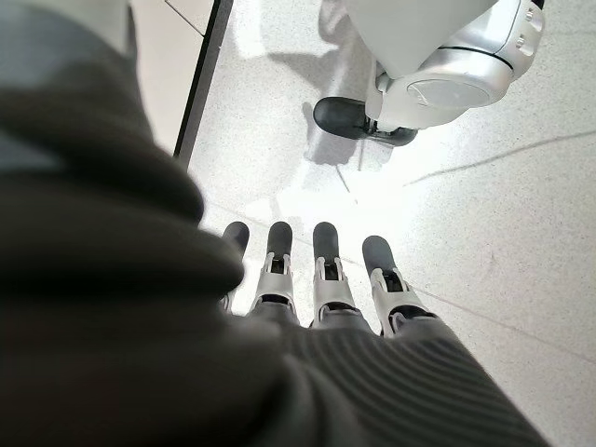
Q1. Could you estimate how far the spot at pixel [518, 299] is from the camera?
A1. 518mm

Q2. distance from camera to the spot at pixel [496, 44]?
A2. 186mm

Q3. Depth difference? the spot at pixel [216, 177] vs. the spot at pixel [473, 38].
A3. 412mm

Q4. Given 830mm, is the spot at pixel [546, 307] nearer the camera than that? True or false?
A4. true

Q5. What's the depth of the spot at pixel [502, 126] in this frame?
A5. 488mm

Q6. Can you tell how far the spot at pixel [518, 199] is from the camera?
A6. 498mm

